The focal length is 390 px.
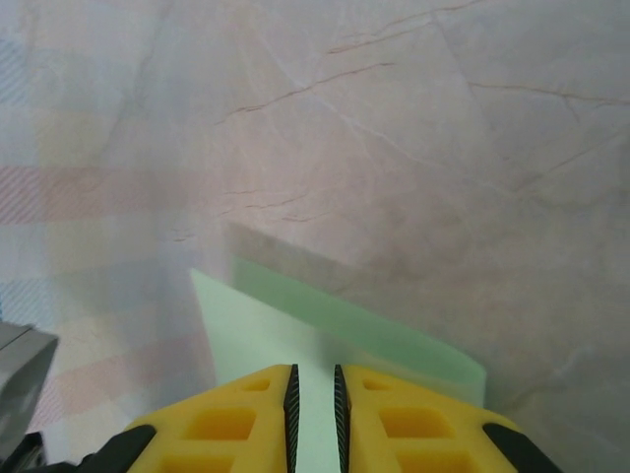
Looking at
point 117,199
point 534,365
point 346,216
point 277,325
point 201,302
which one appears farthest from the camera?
point 117,199

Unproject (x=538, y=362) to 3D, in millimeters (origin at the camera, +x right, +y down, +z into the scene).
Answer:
(45, 25, 76)

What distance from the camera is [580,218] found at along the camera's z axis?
2.69 inches

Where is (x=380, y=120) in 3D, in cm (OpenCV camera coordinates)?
(1.7, -2.8, 9.3)

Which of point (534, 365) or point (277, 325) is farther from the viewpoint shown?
point (277, 325)

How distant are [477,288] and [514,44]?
0.048 m

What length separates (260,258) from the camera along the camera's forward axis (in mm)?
131

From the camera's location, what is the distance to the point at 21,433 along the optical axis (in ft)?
0.488

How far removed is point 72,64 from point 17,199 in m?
0.227

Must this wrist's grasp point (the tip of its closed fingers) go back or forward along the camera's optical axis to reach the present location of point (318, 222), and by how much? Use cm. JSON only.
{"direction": "forward", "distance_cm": 1.8}

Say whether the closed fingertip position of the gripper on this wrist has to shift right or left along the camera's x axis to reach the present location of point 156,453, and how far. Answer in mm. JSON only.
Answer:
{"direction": "left", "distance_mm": 24}

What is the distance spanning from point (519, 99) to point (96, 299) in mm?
264

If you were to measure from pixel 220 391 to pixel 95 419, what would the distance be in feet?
0.927

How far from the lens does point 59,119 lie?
26.2 centimetres

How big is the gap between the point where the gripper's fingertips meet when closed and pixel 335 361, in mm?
22

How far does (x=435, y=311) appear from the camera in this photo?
0.294ft

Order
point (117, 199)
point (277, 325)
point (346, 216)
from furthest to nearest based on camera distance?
point (117, 199)
point (277, 325)
point (346, 216)

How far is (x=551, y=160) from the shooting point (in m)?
0.070

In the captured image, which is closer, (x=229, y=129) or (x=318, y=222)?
(x=318, y=222)

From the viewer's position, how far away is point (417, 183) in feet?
0.291

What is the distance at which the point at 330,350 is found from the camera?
4.50 inches

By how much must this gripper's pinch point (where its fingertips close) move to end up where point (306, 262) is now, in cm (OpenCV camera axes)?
(-0.3, -2.8, 2.4)

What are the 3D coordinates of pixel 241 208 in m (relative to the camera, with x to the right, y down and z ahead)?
(-0.024, -0.010, 0.135)

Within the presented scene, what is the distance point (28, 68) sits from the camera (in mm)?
299

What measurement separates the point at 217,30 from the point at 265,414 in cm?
12.4

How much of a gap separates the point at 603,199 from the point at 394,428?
5.4cm
